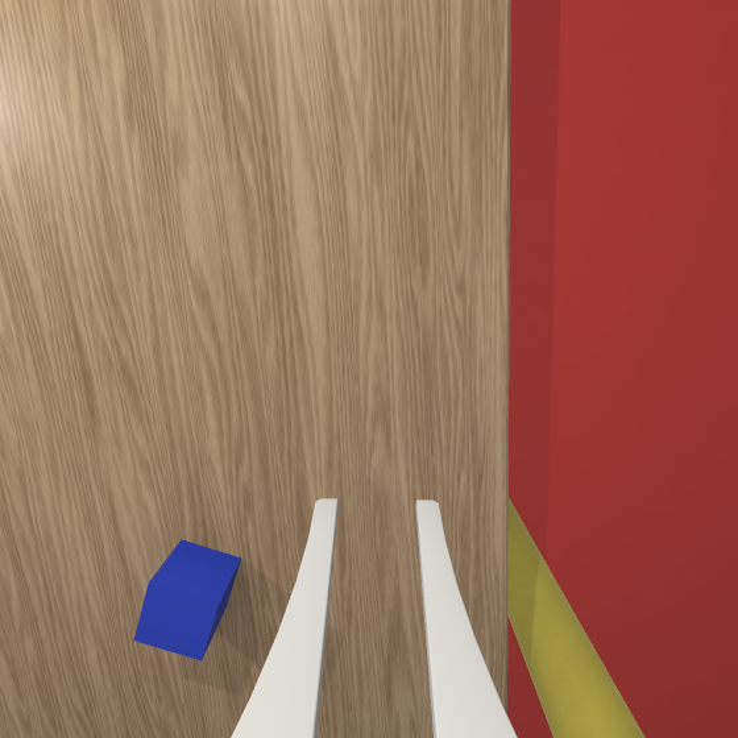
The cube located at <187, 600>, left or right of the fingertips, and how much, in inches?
The horizontal offset in the image from the tool tip to the cube located at <187, 600> is 4.0 inches left.
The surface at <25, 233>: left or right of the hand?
To bring the tool in line with the surface at <25, 233>, nudge it left.
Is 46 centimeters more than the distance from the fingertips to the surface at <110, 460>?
Yes
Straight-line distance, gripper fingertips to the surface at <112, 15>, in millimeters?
The distance separating the surface at <112, 15> from the fingertips is 263 millimeters.
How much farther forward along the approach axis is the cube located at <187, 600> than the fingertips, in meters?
Looking down the gripper's axis, the fingertips are behind the cube located at <187, 600> by 0.039 meters.
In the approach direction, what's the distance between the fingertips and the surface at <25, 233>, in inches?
The surface at <25, 233> lies ahead of the gripper tips, along the gripper axis, by 5.9 inches.
